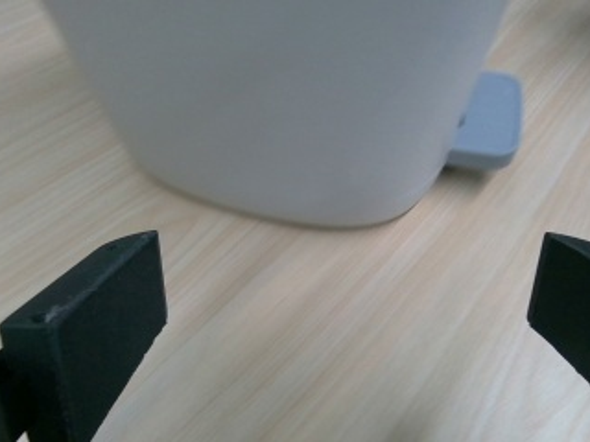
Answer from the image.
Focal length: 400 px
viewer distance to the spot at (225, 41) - 5.3in
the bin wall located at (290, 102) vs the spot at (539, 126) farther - The spot at (539, 126)
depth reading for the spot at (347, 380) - 6.0in
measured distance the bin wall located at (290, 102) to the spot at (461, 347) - 4.6in
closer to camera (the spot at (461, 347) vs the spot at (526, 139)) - The spot at (461, 347)
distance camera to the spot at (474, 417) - 5.6in
